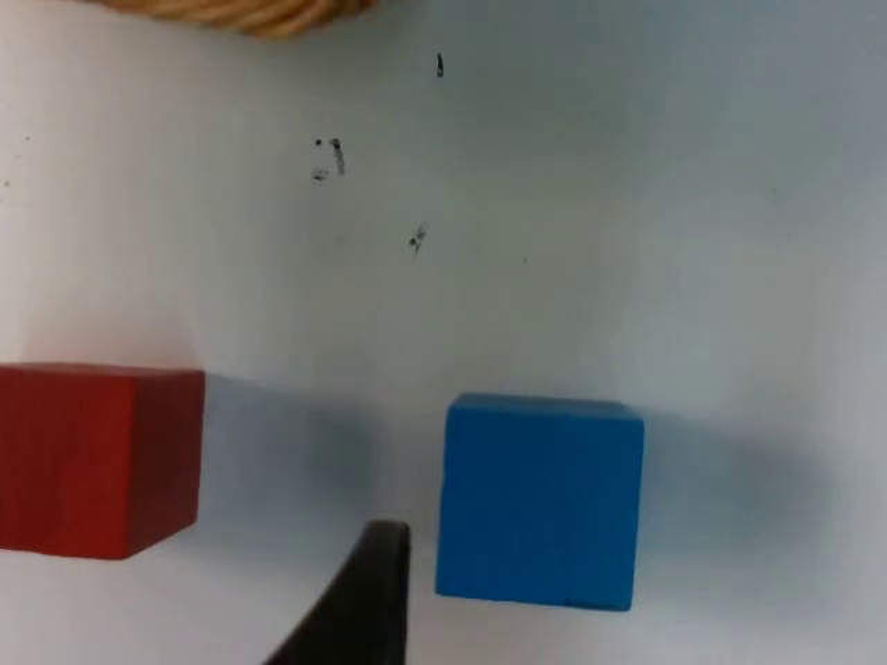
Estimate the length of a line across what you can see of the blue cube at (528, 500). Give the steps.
Physical span ≈ 5.0 cm
Edge pixels: (441, 494), (639, 508)
Apparent span = √((639 − 441)² + (508 − 494)²) = 198 px
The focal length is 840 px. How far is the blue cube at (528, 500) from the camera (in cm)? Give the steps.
Distance from the camera = focal length × physical span ÷ apparent span = 840 × 5.0 ÷ 198 = 21.2 cm
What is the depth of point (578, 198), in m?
0.266
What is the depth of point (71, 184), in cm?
28.1
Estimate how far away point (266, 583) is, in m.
0.274
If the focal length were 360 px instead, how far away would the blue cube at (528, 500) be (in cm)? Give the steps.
Distance from the camera = focal length × physical span ÷ apparent span = 360 × 5.0 ÷ 198 = 9.1 cm
